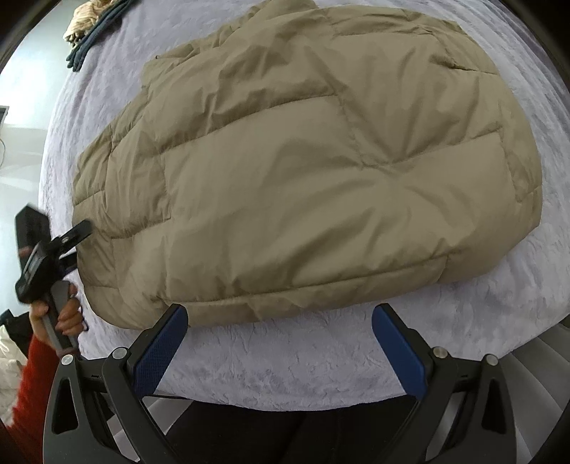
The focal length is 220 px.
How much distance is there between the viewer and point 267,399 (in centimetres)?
20.1

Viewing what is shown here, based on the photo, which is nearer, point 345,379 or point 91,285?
point 345,379

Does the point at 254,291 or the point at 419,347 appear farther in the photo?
the point at 254,291

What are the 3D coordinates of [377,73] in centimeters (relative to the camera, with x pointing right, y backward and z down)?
(6.8, -10.7, -11.7)

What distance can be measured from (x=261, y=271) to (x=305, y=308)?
0.135 feet

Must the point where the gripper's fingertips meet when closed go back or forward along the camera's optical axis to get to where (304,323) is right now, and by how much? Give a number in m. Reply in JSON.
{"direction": "forward", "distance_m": 0.063}

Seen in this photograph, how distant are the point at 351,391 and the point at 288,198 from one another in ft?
0.635

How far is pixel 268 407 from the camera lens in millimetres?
201

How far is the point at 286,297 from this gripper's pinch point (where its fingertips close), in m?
0.018

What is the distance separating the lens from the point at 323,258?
0.131 m

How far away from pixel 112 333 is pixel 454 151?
0.552m

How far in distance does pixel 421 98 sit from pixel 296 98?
0.088 metres

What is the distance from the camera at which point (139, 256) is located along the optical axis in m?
0.190

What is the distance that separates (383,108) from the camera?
4.49 inches

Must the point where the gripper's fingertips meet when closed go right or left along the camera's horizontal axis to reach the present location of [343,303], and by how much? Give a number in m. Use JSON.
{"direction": "right", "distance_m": 0.044}

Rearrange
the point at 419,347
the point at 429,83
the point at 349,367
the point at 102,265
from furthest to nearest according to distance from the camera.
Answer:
the point at 102,265
the point at 349,367
the point at 429,83
the point at 419,347

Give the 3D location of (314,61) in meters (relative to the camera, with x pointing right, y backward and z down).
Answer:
(0.026, -0.119, -0.132)

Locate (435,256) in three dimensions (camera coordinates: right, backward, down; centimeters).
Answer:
(9.6, -11.0, 0.8)

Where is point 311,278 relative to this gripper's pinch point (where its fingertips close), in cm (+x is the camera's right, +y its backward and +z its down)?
(1.9, -0.6, -1.4)

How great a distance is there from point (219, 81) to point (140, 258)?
17.7cm

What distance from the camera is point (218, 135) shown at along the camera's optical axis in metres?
0.143

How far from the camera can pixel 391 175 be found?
12.6 centimetres

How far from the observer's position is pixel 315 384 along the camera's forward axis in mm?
186

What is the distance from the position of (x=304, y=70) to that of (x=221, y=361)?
0.288 metres

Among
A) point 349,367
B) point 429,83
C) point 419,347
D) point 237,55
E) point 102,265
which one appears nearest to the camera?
point 419,347

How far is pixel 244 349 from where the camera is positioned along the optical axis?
211 mm

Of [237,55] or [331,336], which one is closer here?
[237,55]
